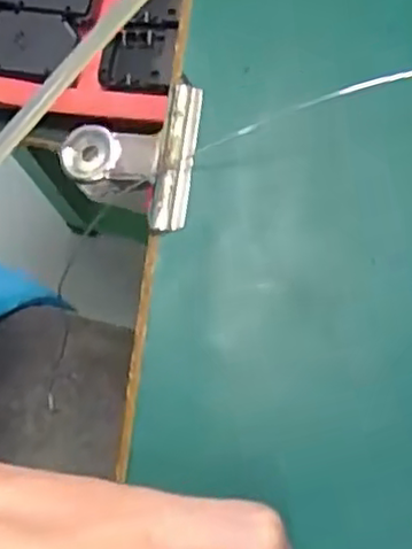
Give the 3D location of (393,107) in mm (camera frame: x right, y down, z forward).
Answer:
(57, -50, 220)

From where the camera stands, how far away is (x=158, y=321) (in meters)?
0.24

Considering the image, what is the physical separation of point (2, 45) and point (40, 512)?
0.48 m

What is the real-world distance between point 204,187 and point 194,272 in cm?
2.7

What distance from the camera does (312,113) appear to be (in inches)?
8.83

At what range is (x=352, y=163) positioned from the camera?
0.23 m

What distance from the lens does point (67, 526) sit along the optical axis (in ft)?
0.61

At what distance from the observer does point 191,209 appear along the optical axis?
0.24 m

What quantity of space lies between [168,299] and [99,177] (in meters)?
0.05

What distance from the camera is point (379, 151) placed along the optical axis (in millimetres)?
225

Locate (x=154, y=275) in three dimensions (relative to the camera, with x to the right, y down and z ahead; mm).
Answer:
(-16, 0, 236)

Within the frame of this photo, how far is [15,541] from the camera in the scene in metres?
0.18

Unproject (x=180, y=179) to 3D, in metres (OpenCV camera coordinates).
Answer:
(-0.008, -0.030, 0.237)

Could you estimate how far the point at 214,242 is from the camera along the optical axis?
0.24 metres

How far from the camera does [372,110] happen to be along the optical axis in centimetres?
22.1
